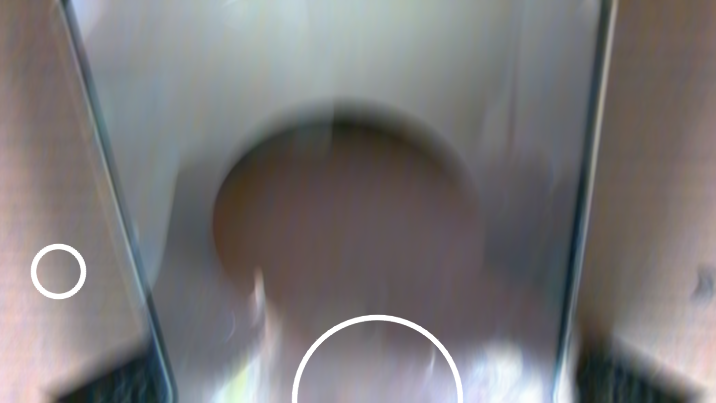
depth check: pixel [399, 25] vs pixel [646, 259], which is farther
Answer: pixel [646, 259]
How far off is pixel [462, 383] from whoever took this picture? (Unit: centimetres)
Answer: 8.3
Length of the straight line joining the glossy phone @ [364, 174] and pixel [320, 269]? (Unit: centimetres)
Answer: 1.8
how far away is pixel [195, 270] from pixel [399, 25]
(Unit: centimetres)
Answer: 5.2
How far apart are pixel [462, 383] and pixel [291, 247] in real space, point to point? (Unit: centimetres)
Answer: 4.2
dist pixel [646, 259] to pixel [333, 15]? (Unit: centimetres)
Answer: 7.3
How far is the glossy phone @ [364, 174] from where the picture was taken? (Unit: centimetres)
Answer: 7.0
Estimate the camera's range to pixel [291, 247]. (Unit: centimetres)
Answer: 7.5
